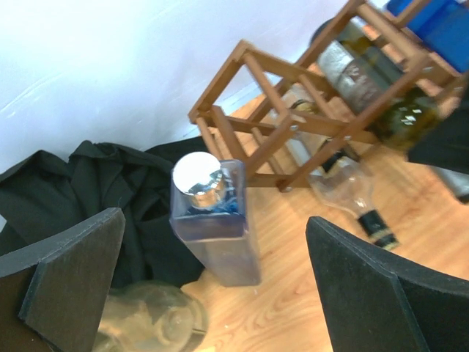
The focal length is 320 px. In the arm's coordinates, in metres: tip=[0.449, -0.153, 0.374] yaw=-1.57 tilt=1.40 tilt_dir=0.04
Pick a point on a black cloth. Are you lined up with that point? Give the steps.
Black cloth: pixel (48, 193)
Where the gripper would land if it went straight down: (264, 314)
Gap right in the picture ≈ -0.272 m
Gap up in the picture ≈ 0.131 m
Picture right, in the arm's axes = (cos(yaw), sin(yaw)) = (cos(-1.57), sin(-1.57)) = (0.001, -1.000)
Picture up, in the arm's axes = (-sin(yaw), cos(yaw)) = (1.000, 0.001)
Move = gap right * picture right + gap up * picture up = -0.272 * (0.001, -1.000) + 0.131 * (1.000, 0.001) = (0.131, 0.272) m
Target = tip + move = (0.449, -0.153) + (0.131, 0.272) = (0.580, 0.119) m
Length of the move = sqrt(0.131^2 + 0.272^2) = 0.302 m
Lined up (within 0.02 m)? 0.302 >= 0.02, so no
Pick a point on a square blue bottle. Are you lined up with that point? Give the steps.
Square blue bottle: pixel (210, 221)
Where the gripper would land if it went straight down: (264, 314)
Gap right in the picture ≈ -0.020 m
Gap up in the picture ≈ 0.033 m
Picture right, in the arm's axes = (cos(yaw), sin(yaw)) = (cos(-1.57), sin(-1.57)) = (0.001, -1.000)
Picture up, in the arm's axes = (-sin(yaw), cos(yaw)) = (1.000, 0.001)
Move = gap right * picture right + gap up * picture up = -0.020 * (0.001, -1.000) + 0.033 * (1.000, 0.001) = (0.033, 0.020) m
Target = tip + move = (0.449, -0.153) + (0.033, 0.020) = (0.482, -0.133) m
Length of the move = sqrt(0.033^2 + 0.020^2) = 0.039 m
Lined up (within 0.02 m)? 0.039 >= 0.02, so no
